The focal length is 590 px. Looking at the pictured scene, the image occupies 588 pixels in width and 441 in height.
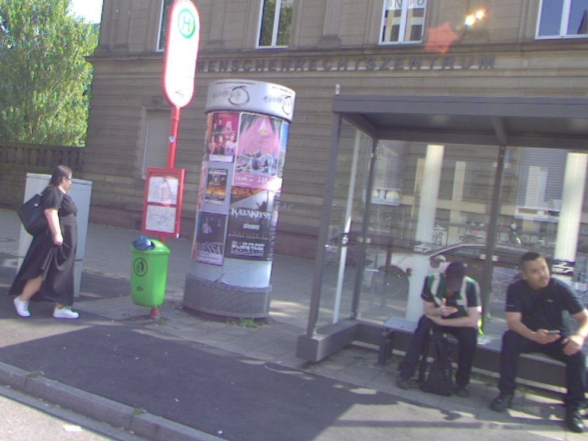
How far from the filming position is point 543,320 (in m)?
5.54

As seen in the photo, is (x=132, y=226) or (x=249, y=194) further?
(x=132, y=226)

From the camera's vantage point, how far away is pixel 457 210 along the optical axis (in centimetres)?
1439

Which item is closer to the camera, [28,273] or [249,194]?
[28,273]

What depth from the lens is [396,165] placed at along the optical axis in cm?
1520

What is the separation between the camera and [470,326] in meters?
5.60

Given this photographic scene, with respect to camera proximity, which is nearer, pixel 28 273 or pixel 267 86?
pixel 28 273

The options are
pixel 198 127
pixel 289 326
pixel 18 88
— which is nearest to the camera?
pixel 289 326

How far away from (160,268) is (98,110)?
13541 mm

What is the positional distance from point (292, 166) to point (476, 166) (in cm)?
444

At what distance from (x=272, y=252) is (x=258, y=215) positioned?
565 millimetres

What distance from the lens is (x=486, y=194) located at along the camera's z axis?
14.2 m

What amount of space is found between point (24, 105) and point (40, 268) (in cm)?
3271

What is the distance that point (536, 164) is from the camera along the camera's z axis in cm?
1414

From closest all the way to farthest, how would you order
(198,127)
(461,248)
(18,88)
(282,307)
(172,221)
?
(172,221) < (282,307) < (461,248) < (198,127) < (18,88)

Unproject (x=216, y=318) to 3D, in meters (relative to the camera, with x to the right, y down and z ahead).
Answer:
(-0.93, 1.13, 6.99)

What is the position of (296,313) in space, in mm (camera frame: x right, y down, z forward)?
(6, 1253, 8403)

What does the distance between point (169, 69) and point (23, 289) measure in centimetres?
281

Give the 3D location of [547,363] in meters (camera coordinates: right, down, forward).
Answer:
(2.18, 1.21, 5.63)

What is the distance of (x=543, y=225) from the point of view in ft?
45.2

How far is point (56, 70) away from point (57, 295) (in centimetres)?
3406

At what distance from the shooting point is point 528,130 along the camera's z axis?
6.19 metres

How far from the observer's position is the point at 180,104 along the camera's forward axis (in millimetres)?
6548
